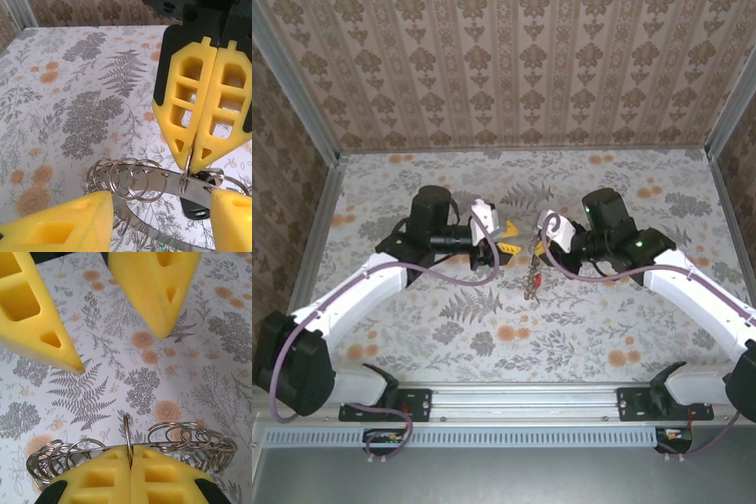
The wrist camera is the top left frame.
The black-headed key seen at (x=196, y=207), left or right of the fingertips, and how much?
1.9 cm to the right
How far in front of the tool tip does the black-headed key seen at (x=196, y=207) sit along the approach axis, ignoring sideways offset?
3.1 cm
